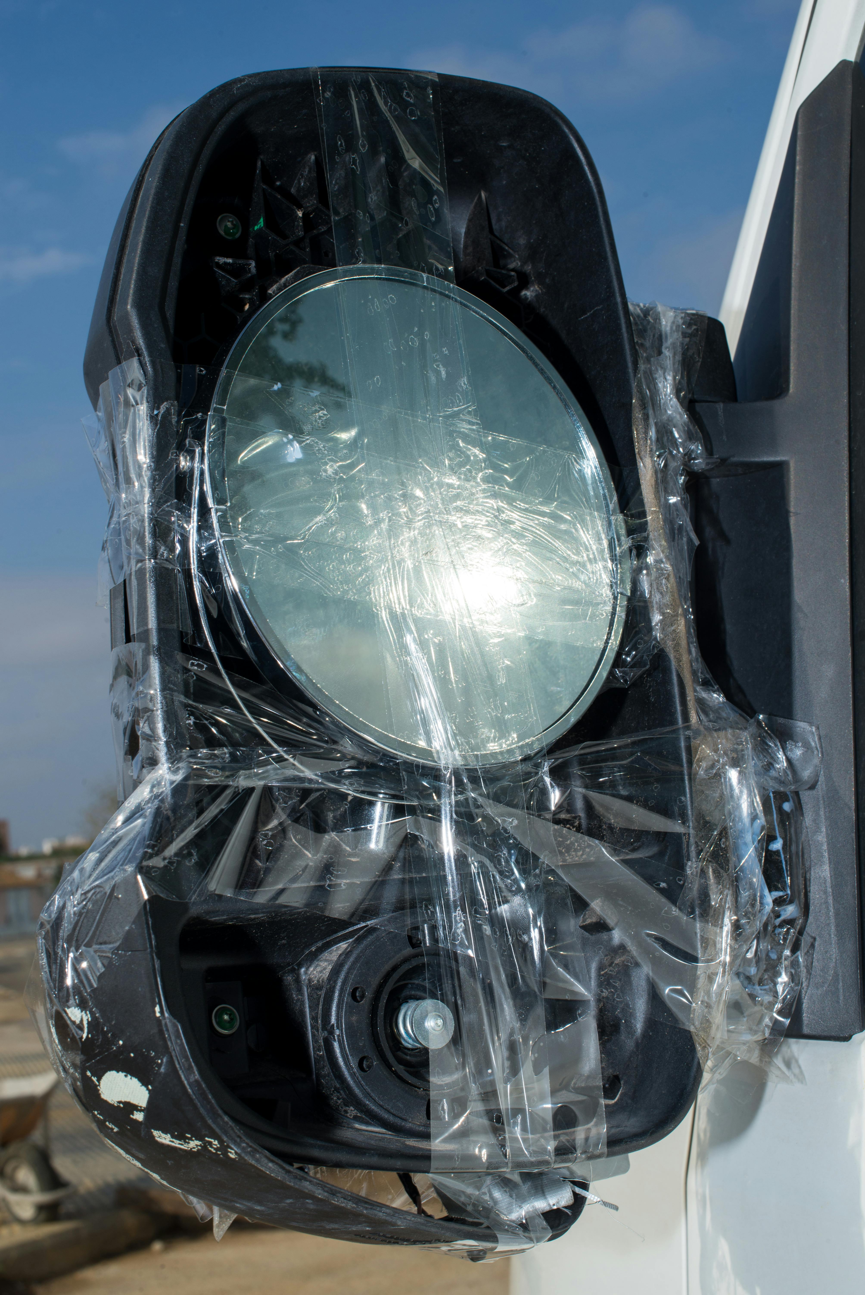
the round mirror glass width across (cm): 16.5
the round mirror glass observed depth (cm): 38.2
